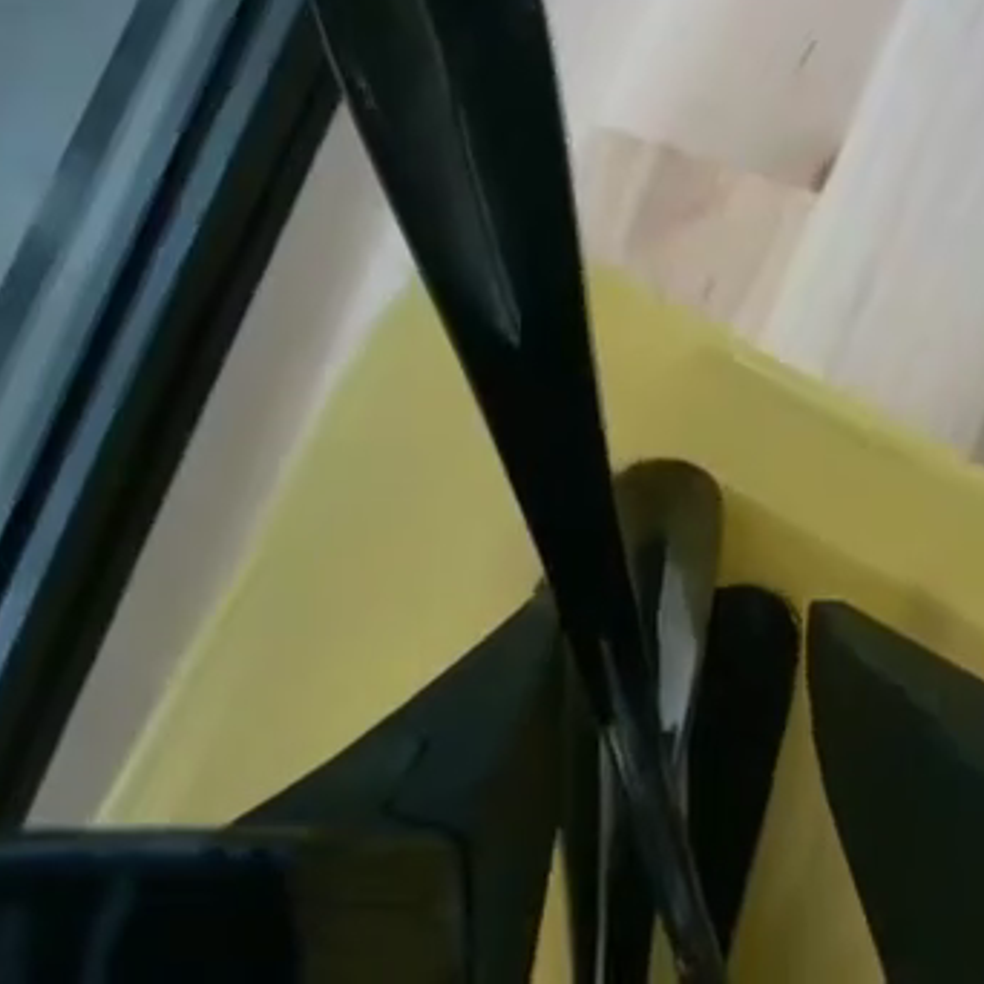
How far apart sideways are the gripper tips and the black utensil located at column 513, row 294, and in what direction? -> 1.6 cm to the left
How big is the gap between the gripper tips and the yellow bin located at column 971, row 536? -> 5.4 cm
